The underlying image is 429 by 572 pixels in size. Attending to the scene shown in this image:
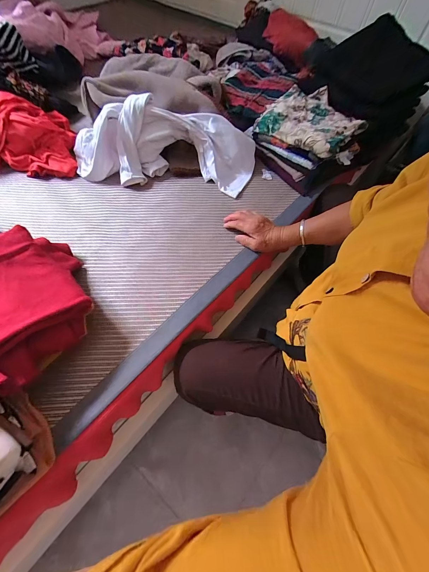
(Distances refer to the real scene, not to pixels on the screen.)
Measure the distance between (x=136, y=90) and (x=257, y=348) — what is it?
74.2 centimetres

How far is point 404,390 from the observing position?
6.43 inches

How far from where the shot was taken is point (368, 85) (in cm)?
62.9

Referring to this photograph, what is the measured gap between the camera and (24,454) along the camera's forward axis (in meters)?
0.31

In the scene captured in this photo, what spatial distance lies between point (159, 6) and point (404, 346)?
183.5cm

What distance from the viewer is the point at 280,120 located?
62.0 cm

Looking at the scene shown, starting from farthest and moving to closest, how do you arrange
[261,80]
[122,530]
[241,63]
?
[241,63] > [261,80] > [122,530]

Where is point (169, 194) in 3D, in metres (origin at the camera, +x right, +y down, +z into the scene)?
(-0.120, -0.247, 0.659)

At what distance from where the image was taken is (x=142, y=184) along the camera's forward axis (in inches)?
25.92

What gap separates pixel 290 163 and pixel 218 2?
3.065ft

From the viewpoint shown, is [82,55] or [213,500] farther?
[82,55]

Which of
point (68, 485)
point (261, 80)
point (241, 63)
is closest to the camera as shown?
point (68, 485)

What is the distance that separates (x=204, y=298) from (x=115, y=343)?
185 millimetres

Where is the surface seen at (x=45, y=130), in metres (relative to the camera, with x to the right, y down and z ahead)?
(-0.439, -0.402, 0.635)

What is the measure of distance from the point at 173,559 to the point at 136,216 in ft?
2.08

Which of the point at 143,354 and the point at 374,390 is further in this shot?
the point at 143,354

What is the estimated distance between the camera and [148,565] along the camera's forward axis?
13.0 cm

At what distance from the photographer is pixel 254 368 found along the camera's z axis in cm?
44.6

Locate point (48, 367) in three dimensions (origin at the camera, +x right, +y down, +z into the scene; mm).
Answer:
(-281, 138, 416)

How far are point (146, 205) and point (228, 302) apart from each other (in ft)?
1.12

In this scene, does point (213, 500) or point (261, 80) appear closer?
point (213, 500)

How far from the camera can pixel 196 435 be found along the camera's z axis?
0.76 meters

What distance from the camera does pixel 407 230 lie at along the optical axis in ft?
0.82
